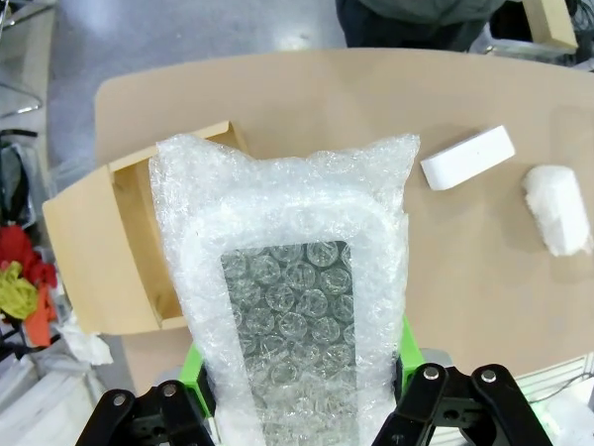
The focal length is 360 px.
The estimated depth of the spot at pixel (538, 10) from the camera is 1105 mm.
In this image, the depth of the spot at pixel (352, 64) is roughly 509 mm.
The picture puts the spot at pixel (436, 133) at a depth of 520 mm.
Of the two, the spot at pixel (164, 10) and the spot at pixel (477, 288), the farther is the spot at pixel (164, 10).
